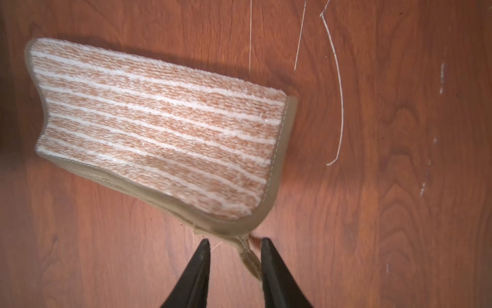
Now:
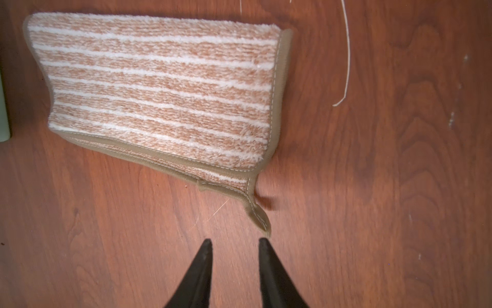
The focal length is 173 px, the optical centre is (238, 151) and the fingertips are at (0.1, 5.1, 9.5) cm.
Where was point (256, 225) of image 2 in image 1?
[249, 272]
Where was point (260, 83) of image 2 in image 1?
[266, 136]
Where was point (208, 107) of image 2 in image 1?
[206, 151]
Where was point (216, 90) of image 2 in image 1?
[219, 138]
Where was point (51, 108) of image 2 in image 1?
[43, 131]
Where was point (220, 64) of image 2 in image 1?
[228, 114]
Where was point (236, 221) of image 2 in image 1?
[229, 262]
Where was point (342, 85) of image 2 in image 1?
[335, 148]
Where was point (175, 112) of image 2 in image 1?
[176, 152]
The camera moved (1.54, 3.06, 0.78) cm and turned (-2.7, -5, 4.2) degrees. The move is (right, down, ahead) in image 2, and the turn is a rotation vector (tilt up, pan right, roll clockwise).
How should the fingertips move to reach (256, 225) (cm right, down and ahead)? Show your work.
Same point in image 1: (249, 272)
Lens distortion: small, but non-square pixels can throw off triangulation
Depth by eye ≈ 15.2 cm
Right of the camera ≈ 1.6 cm
Down from the camera ≈ 6.1 cm
From the fingertips = (right, down, depth) - fingertips = (1.6, 6.1, 15.2) - (0.1, 5.1, 9.5) = (1.5, 1.0, 5.7) cm
Between the fingers? no
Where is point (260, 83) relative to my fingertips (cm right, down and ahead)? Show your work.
Same point in image 1: (266, 136)
Lens distortion: small, but non-square pixels can throw off triangulation
Depth by eye ≈ 13.8 cm
Right of the camera ≈ 1.8 cm
Down from the camera ≈ -5.1 cm
From the fingertips = (right, down, depth) - fingertips = (1.8, -5.1, 13.8) - (0.1, 5.1, 9.5) = (1.7, -10.2, 4.3) cm
Between the fingers? no
